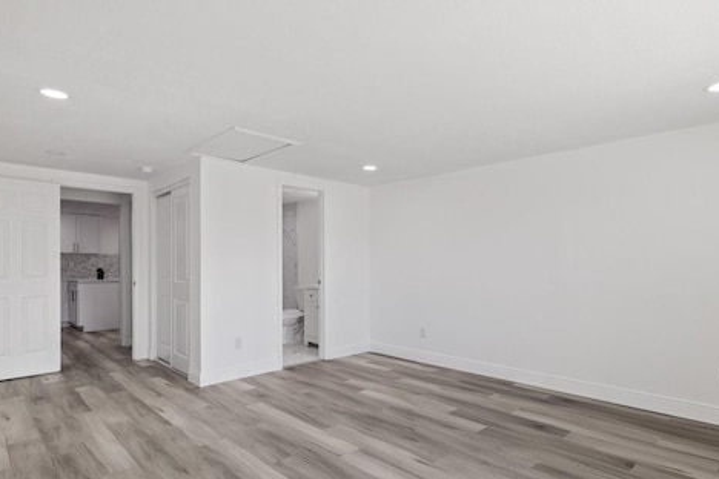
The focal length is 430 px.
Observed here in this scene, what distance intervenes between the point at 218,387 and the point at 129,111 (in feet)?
8.65

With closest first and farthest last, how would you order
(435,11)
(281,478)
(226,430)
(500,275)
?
1. (435,11)
2. (281,478)
3. (226,430)
4. (500,275)

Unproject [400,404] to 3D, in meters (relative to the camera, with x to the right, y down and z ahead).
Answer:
(0.36, 1.47, 3.67)

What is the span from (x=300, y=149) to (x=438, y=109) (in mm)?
1488

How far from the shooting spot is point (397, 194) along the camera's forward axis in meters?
5.71

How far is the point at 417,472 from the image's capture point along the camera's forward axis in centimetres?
247

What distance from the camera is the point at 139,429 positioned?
3106 millimetres

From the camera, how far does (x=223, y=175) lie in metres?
4.47

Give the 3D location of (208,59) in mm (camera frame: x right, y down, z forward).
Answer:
(-780, -922, 2258)

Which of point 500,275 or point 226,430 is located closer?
point 226,430

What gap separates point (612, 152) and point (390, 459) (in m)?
3.24

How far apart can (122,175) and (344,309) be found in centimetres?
320

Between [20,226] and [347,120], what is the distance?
3.90 meters

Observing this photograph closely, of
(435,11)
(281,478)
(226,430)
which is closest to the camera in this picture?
(435,11)

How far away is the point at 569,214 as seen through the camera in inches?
162

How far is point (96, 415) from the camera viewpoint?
3396mm

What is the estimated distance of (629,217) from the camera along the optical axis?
12.3 feet

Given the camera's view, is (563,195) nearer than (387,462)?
No

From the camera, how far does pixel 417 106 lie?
295cm

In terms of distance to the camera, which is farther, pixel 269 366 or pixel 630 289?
pixel 269 366

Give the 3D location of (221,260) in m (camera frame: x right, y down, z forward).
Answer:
(-1.43, 0.23, 4.43)

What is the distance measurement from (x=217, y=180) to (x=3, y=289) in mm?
2552

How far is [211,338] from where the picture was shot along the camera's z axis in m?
4.28
